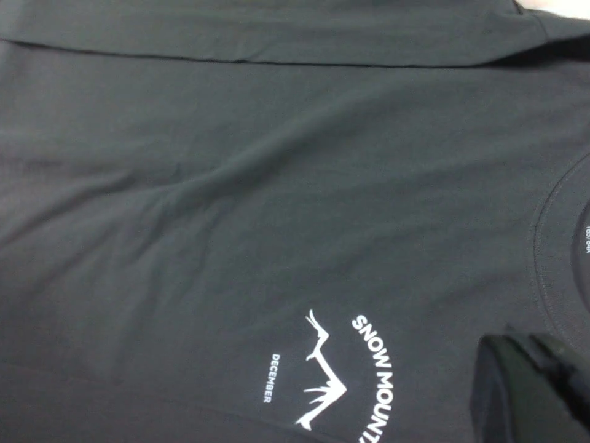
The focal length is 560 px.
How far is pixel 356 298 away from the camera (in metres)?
0.351

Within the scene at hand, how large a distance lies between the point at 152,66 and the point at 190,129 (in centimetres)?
7.7

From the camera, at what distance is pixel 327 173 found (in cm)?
39.3

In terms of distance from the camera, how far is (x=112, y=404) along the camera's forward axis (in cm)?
34.6

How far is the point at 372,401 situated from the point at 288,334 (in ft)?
0.214

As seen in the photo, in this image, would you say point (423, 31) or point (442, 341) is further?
point (423, 31)

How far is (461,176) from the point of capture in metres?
0.375

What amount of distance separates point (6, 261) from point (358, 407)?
0.266 m

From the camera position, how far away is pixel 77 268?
1.284 ft

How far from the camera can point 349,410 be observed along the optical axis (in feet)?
1.058

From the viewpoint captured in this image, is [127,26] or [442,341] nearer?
[442,341]

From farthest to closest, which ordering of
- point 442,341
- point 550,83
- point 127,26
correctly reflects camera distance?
point 127,26
point 550,83
point 442,341

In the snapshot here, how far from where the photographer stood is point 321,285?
0.358 m

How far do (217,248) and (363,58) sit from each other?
0.185 meters

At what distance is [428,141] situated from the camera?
0.391 metres

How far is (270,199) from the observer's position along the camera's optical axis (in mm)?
391

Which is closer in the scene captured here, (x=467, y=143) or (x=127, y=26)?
(x=467, y=143)

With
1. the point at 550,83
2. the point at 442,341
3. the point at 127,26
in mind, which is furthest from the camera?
the point at 127,26

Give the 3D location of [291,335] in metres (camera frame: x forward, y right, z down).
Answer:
(0.348, -0.002, 0.071)

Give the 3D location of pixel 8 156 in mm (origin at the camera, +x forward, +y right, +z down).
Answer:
(445, -223, -50)

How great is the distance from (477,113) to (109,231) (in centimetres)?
27.4

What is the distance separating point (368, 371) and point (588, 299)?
13.8 centimetres

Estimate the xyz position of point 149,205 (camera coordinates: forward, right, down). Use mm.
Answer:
(403, -104, -11)
